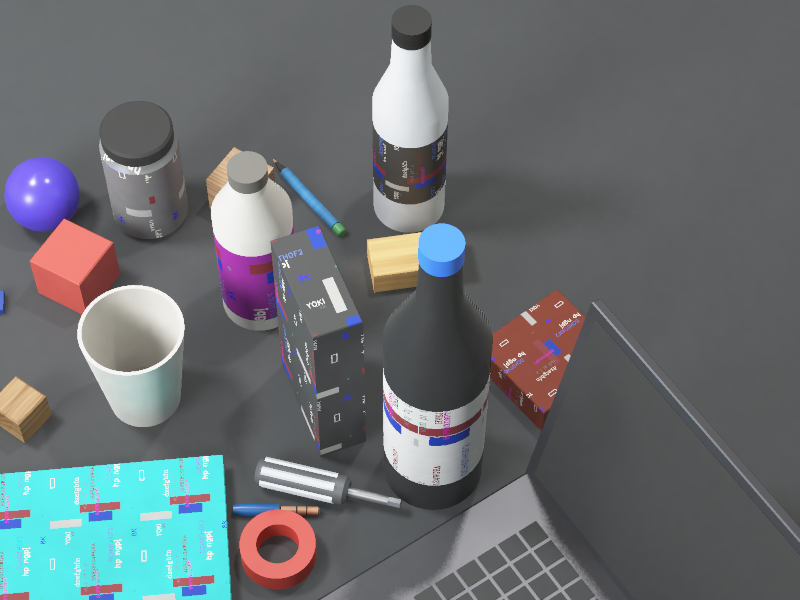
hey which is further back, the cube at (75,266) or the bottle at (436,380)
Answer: The cube.
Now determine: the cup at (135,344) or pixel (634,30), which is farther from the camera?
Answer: Pixel (634,30).
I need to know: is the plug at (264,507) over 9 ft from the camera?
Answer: Nope.
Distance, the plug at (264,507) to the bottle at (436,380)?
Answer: About 0.7 ft.
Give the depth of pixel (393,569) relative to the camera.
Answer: About 4.5 ft.
